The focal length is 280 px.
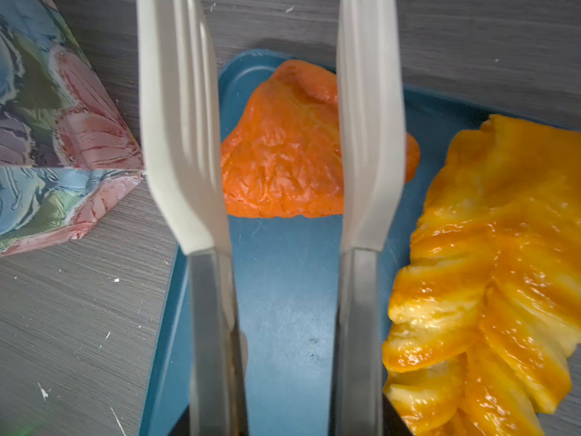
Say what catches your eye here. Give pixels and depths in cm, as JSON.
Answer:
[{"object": "braided loaf", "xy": [506, 268], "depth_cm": 15.1}, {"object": "orange triangle", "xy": [280, 155], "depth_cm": 16.0}]

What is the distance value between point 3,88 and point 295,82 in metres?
0.165

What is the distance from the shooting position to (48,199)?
0.609ft

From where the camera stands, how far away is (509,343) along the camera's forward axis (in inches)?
5.99

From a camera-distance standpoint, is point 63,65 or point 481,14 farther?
point 63,65

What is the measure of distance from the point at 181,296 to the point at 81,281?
0.119m

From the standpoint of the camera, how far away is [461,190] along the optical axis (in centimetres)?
14.7

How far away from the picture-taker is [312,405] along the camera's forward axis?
0.727ft

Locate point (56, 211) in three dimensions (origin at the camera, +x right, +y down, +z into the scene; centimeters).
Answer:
(-16.6, -0.4, 19.9)

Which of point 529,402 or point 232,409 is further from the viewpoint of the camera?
point 529,402

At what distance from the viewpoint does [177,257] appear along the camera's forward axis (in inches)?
9.22

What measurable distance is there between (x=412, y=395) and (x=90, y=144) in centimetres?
26.0

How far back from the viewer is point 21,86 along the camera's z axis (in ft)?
0.548

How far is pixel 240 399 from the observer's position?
0.065 meters

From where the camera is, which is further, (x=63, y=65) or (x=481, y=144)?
(x=63, y=65)

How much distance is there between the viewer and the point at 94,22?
0.791ft

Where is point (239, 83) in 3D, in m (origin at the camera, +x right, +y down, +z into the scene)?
(-0.039, -0.094, 0.210)

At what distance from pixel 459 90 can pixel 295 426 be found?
26.0 cm
